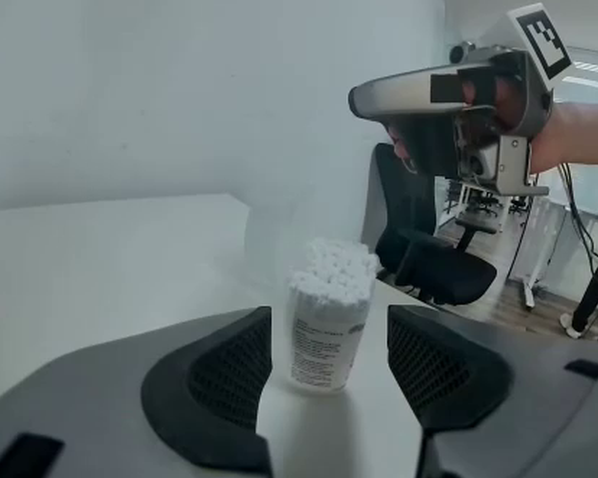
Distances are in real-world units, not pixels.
the spot at x=166, y=62 to the spot at x=276, y=25 dist: 0.34 meters
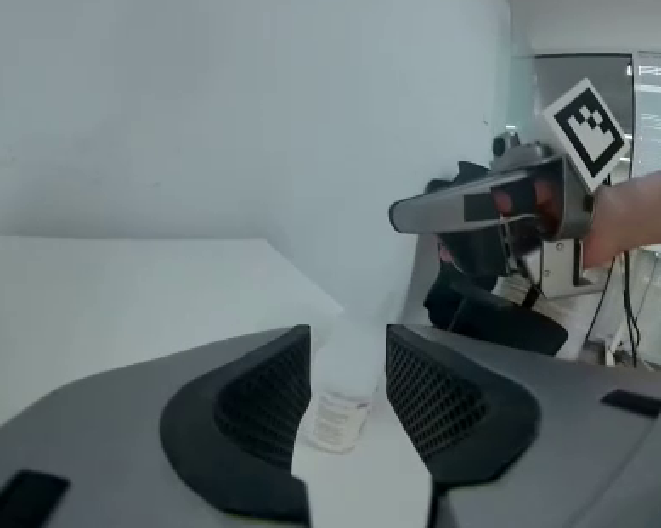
the spot at x=182, y=44 to the spot at x=442, y=172 dist: 1.12 meters
